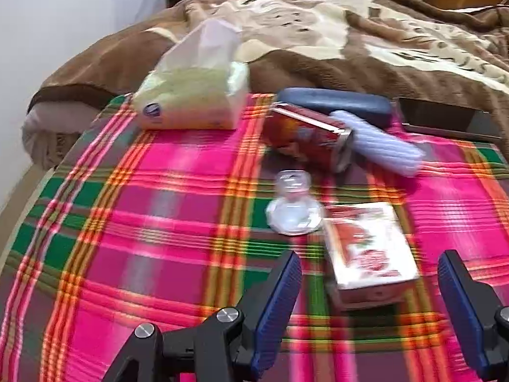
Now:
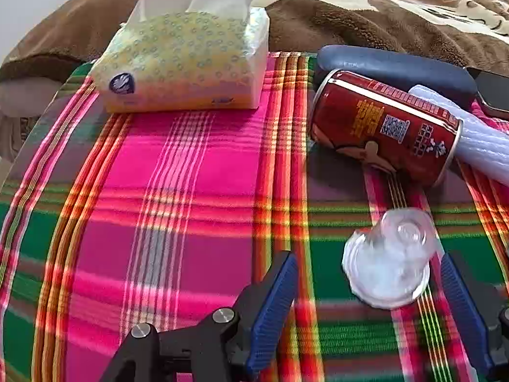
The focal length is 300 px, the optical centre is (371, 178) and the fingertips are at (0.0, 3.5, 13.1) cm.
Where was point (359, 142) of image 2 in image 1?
[286, 143]
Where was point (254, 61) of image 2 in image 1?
[234, 99]
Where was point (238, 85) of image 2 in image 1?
[224, 114]
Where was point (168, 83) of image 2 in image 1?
[181, 111]
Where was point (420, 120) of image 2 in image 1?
[319, 128]
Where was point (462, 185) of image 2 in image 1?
[363, 174]
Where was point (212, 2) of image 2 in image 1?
[209, 60]
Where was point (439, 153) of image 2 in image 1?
[329, 147]
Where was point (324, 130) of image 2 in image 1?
[268, 138]
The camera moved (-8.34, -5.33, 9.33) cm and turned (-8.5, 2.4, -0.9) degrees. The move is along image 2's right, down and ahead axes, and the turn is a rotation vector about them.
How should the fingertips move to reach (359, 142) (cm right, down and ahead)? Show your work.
In image 1: (286, 143)
Lens distortion: small
With the camera's turn undone = (286, 143) rotated by (8.5, -2.4, 0.9) degrees = (270, 94)
Shift in x = 270 − 359 = -89 px
Pixels from centre = 270 − 371 = -101 px
Depth = (focal length × move right − pixels from centre × move ahead) / shift = (300 × (-8.34) − (-101) × 9.33) / (-89) = (-2502 − (-942.33)) / (-89) = -1559.67 / (-89) = 17.5 cm
Right of the camera = (x − centre x) × depth / focal length = (359 − 371) × 17.5 / 300 = -0.7 cm
Down from the camera = (y − centre y) × depth / focal length = (142 − 178) × 17.5 / 300 = -2.1 cm
Offset = (right, down, depth) − fingertips = (-0.7, -2.1, 17.5) − (0.0, 3.5, 13.1) = (-0.7, -5.6, 4.4) cm
Between the fingers? no
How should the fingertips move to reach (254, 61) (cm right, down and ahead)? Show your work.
In image 1: (234, 99)
Lens distortion: too large to triangulate
Depth ≈ 18.1 cm
Right of the camera ≈ -7.9 cm
Down from the camera ≈ -7.9 cm
Offset = (right, down, depth) − fingertips = (-7.9, -7.9, 18.1) − (0.0, 3.5, 13.1) = (-7.9, -11.4, 5.0) cm
Between the fingers? no
